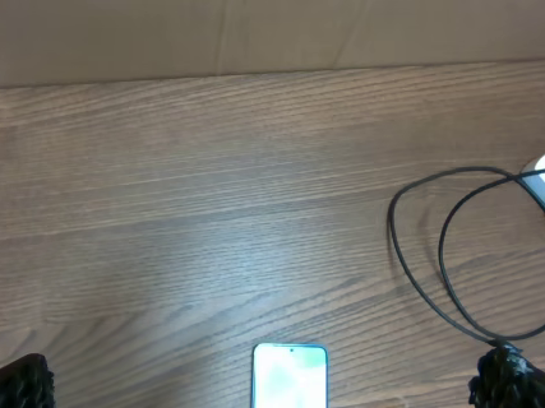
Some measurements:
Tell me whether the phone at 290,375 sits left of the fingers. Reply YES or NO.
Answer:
NO
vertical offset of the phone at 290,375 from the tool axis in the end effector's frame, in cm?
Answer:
24cm down
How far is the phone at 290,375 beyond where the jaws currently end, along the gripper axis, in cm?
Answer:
24cm
